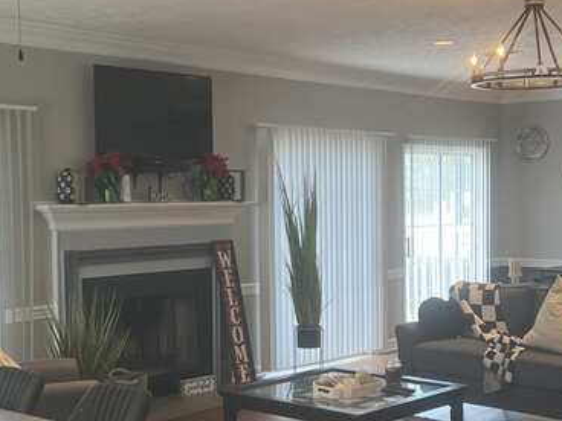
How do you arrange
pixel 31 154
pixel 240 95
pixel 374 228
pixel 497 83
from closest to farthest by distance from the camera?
pixel 497 83, pixel 31 154, pixel 240 95, pixel 374 228

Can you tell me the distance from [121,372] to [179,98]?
2.08 metres

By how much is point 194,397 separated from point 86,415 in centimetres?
368

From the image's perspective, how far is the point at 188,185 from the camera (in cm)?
698

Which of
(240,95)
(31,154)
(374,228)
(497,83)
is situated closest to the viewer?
(497,83)

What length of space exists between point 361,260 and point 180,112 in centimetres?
259

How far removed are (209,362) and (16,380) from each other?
349cm

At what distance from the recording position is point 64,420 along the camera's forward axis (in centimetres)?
474

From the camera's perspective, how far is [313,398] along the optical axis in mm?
4911

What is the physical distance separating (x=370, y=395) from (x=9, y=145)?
108 inches

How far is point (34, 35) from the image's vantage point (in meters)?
5.93

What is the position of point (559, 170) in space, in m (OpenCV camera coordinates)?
(2.97, -0.43, 9.93)

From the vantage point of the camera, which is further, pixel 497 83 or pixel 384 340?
pixel 384 340

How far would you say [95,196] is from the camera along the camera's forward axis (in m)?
6.24

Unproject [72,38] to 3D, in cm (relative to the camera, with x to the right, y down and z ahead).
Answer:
(-138, -113, 613)

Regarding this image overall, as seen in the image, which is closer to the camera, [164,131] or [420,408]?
[420,408]

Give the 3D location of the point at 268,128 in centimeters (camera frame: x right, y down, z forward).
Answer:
(-11, -67, 761)

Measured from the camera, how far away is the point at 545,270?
9806 millimetres

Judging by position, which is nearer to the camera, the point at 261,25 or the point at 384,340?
the point at 261,25

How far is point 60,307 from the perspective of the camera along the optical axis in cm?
611

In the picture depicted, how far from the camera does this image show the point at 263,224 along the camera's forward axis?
763cm

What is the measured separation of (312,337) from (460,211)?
3010mm

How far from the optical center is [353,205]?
844cm
